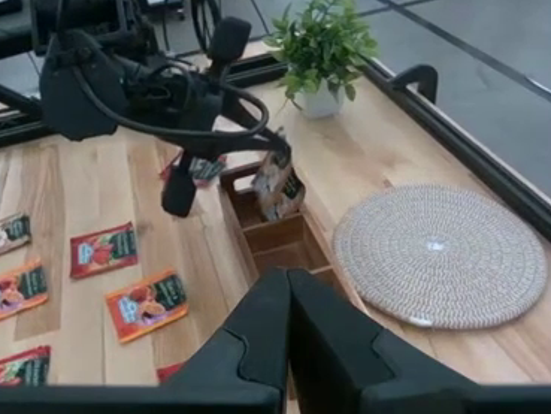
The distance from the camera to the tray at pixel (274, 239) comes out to 50.1 centimetres.
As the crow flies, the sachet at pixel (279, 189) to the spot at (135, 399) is 46.6 centimetres.
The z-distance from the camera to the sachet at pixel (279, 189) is 49.9 centimetres.
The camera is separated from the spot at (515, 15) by 303.5 centimetres.
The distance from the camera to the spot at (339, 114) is 72.3 centimetres.
